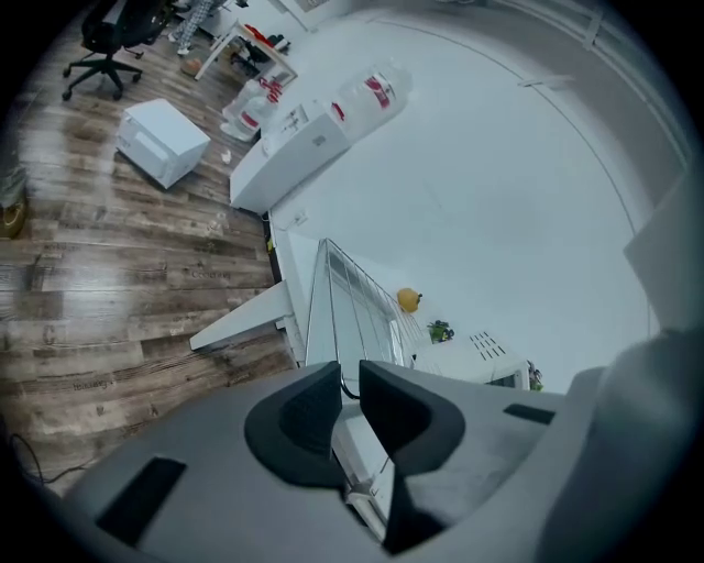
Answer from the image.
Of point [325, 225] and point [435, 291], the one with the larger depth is point [325, 225].
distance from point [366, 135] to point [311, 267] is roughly 1046 mm
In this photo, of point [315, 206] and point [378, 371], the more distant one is point [315, 206].
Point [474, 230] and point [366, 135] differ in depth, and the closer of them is point [474, 230].
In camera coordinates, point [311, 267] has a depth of 209 mm.
